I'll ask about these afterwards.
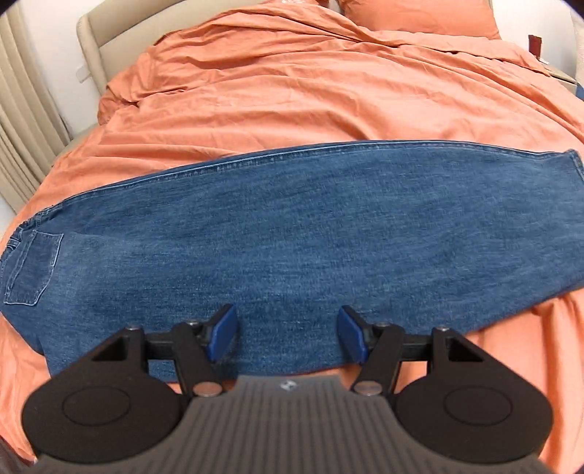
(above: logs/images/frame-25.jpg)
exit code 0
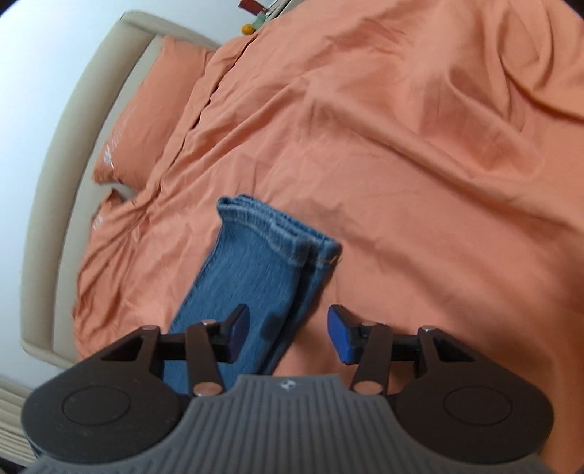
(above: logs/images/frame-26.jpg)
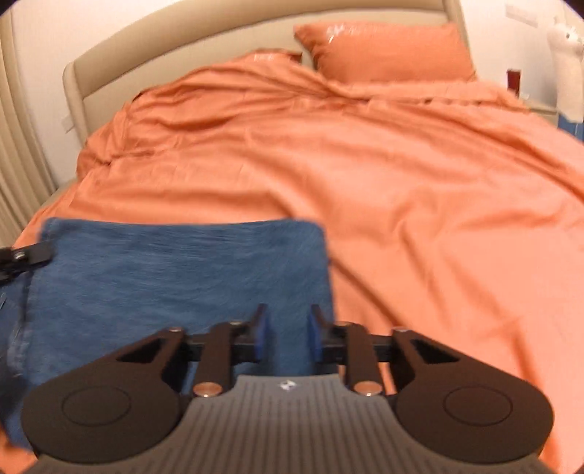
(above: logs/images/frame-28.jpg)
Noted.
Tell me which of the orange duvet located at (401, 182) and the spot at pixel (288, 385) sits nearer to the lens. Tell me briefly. The spot at pixel (288, 385) is closer to the camera.
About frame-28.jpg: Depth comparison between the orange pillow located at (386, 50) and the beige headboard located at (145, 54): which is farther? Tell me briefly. the beige headboard
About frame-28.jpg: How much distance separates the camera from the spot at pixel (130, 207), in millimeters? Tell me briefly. That's 413 millimetres.
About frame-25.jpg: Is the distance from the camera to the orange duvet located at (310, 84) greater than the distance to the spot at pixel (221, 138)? Yes.
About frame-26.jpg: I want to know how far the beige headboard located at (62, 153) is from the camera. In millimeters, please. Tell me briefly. Somewhere near 877 millimetres.
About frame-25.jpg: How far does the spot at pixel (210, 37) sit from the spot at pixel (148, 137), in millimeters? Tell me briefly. Looks like 491 millimetres.
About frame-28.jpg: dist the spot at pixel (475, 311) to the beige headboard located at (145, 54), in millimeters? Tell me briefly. Straight line: 1376 millimetres.
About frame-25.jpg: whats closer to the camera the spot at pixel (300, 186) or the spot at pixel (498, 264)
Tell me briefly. The spot at pixel (498, 264).
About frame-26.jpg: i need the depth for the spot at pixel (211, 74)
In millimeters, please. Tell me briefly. Around 707 millimetres.
